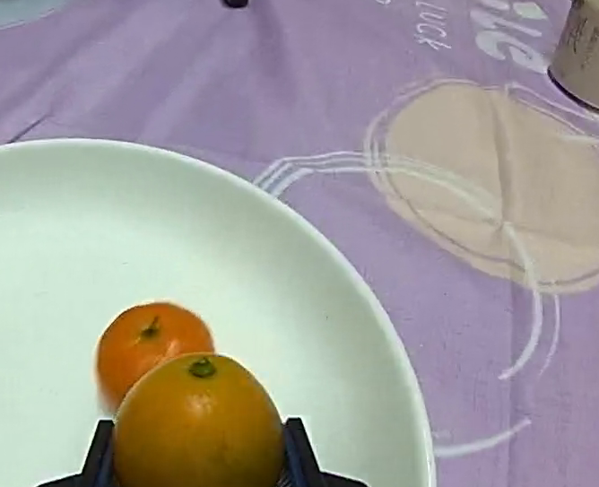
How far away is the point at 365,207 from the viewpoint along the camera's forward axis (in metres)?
0.253

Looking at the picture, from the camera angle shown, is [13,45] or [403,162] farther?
[13,45]

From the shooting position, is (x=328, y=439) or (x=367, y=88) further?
(x=367, y=88)

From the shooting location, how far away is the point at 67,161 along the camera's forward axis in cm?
20.7

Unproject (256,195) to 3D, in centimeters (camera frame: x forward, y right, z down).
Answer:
(20.0, -1.6, -1.8)

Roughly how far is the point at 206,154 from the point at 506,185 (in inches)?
6.07

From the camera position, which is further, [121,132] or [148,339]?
[121,132]

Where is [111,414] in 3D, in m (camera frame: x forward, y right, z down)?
(0.169, -0.062, 0.057)

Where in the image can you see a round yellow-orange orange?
(199, 439)

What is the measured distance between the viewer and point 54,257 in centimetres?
20.2

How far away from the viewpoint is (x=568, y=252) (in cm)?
25.0

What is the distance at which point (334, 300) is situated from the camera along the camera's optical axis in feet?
0.598

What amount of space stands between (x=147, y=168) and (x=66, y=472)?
11.7 cm

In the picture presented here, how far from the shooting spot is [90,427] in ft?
0.542

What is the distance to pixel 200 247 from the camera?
0.206m

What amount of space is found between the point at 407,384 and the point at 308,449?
6.4cm

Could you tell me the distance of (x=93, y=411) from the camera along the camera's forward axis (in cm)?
16.9

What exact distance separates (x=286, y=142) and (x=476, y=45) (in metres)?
0.202
